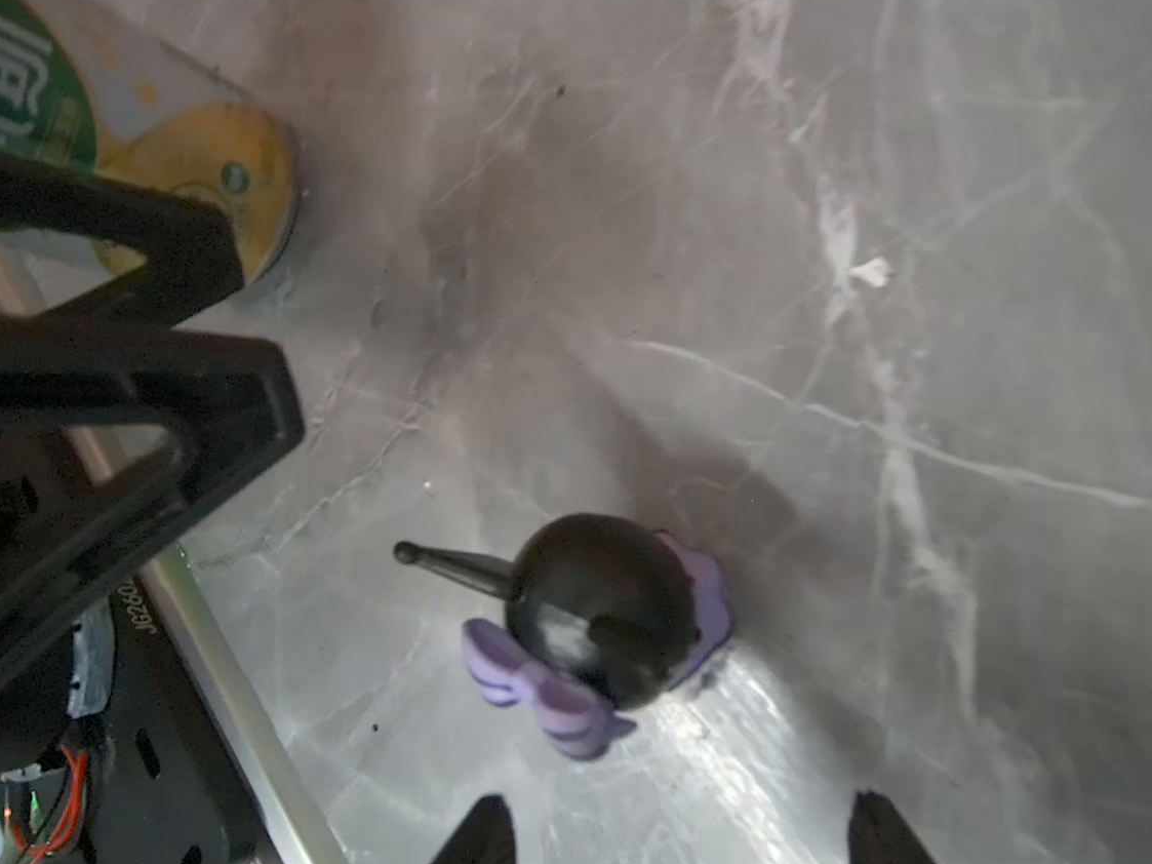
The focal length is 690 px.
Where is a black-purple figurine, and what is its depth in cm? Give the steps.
Position in the image: (616, 606)
Endpoints: (468, 668), (673, 537)
Span in the image = √((673 - 468)² + (668 - 537)²) = 243 px
True span ≈ 4.1 cm
Depth = focal length · true span / span in the image = 690 · 4.1 / 243 = 11.6 cm
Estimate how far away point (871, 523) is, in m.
0.14
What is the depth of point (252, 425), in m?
0.10
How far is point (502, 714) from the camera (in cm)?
17.3
